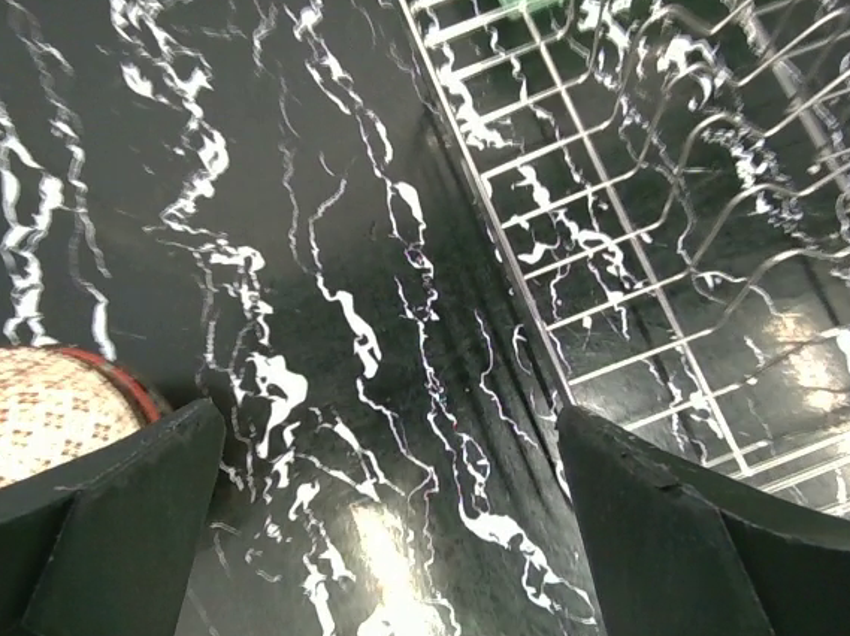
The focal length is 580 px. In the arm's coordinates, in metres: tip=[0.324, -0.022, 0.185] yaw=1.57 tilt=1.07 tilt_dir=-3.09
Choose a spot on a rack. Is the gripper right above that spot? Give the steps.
Rack: at (664, 138)
Going straight down, the gripper lands at: (425, 439)
Error right in the picture ≈ 0.138 m
Error up in the picture ≈ 0.172 m
Picture right, in the arm's axes = (cos(yaw), sin(yaw)) = (cos(1.57), sin(1.57)) = (0.001, 1.000)
Picture up, in the arm's axes = (-sin(yaw), cos(yaw)) = (-1.000, 0.001)
Move = error right × picture right + error up × picture up = 0.138 × (0.001, 1.000) + 0.172 × (-1.000, 0.001) = (-0.172, 0.138) m
Goal = tip + move = (0.324, -0.022) + (-0.172, 0.138) = (0.152, 0.116) m
Distance to move = √((-0.172)² + 0.138²) = 0.221 m
Lined up (within 0.02 m)? 0.221 ≥ 0.02, so no
